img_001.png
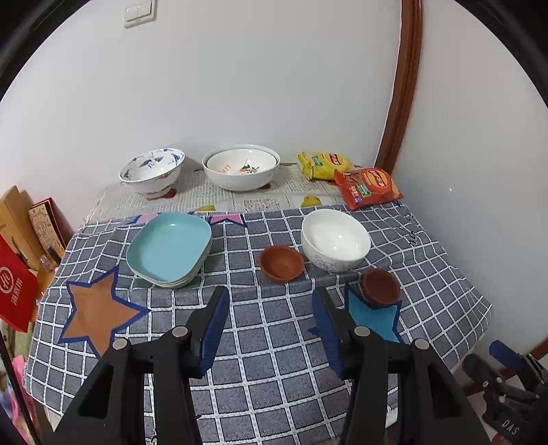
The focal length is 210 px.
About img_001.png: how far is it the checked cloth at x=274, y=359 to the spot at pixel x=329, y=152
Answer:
0.644 metres
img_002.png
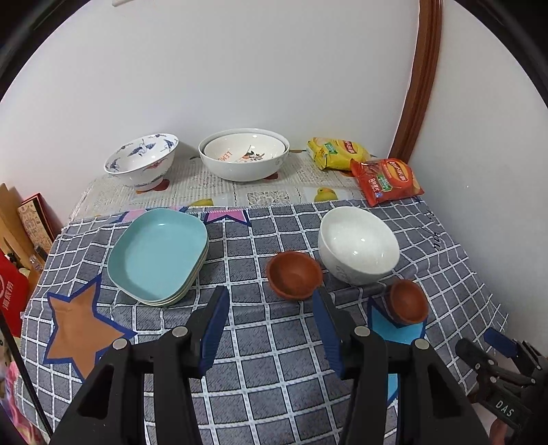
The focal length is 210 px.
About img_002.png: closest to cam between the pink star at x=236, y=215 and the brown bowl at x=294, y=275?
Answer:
the brown bowl
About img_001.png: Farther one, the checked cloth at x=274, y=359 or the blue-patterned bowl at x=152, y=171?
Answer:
the blue-patterned bowl
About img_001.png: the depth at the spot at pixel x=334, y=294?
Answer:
0.321 metres
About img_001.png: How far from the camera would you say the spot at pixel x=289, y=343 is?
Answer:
0.260 metres
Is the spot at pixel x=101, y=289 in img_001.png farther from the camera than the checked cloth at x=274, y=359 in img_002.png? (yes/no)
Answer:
yes
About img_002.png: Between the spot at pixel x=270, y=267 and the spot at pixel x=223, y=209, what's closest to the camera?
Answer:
the spot at pixel x=270, y=267
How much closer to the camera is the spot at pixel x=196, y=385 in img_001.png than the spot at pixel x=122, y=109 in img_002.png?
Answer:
0.149 metres
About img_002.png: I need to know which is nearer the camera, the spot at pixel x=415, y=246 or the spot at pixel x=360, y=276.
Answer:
the spot at pixel x=360, y=276
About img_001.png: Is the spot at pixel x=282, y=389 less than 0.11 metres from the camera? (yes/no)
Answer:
no
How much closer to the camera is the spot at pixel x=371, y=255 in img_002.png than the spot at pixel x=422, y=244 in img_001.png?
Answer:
0.102 metres
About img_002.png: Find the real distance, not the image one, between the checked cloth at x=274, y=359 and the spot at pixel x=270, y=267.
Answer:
0.114 metres
